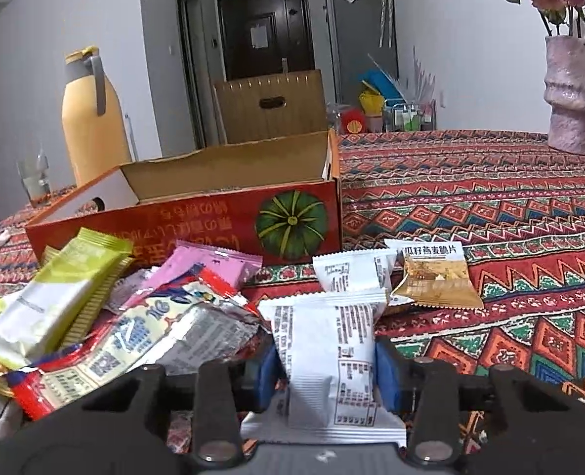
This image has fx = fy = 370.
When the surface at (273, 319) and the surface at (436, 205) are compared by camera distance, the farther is the surface at (436, 205).
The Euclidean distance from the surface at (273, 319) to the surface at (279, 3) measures 5076 mm.
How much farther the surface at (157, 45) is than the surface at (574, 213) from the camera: 2375 mm.
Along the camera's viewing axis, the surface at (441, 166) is 512 mm out.
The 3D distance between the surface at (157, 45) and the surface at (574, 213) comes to 3236 mm.
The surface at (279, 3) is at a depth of 4135 mm.
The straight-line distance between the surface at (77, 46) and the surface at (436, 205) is 3264 mm.
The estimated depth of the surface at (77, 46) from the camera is 2408 mm.
